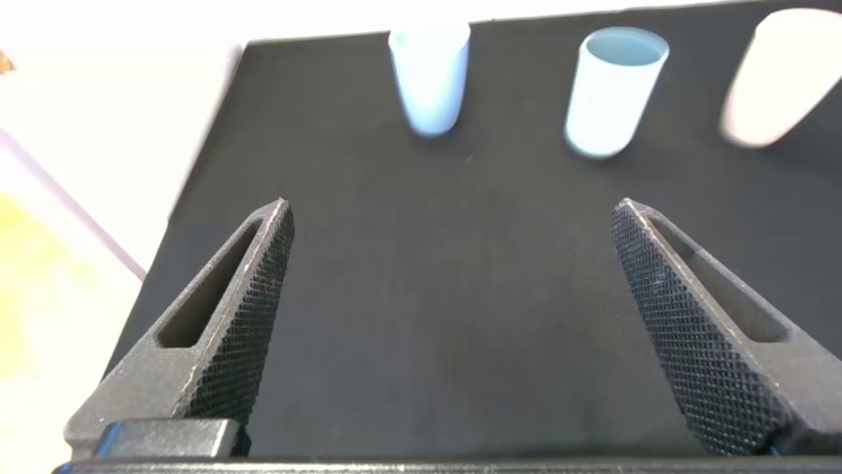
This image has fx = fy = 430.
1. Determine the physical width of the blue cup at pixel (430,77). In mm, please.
69 mm
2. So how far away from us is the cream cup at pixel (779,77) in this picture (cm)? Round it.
36 cm
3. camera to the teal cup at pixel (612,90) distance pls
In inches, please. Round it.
15 in
